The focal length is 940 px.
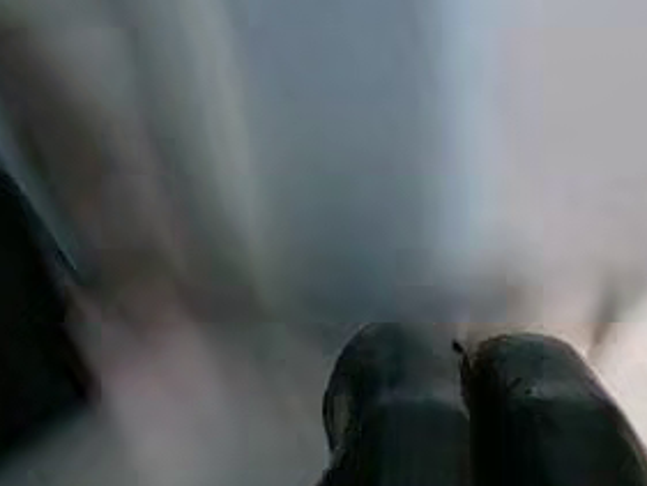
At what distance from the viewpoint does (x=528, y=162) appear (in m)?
0.25

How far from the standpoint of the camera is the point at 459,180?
0.814 ft

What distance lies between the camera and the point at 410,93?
9.50 inches

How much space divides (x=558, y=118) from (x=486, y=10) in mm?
47

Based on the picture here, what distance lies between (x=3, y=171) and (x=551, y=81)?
0.900 ft

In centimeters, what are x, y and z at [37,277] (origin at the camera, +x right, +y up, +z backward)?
(-13.3, -1.6, -45.0)

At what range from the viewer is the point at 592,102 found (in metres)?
0.25

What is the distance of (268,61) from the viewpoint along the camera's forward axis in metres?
0.29

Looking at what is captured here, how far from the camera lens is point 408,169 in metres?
0.26

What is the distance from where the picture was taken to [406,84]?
24.0 centimetres

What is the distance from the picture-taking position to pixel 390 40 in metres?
0.24

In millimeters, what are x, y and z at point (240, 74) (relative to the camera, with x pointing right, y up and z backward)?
(-27, 55, -309)

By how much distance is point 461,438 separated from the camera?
0.07 metres

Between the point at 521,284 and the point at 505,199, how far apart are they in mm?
34

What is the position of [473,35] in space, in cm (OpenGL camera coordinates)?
(3.6, 4.9, -22.0)
